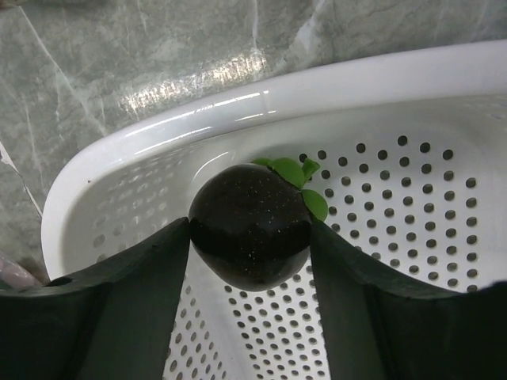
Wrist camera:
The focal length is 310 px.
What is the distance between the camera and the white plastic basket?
It's roughly 6.5 inches from the lens.
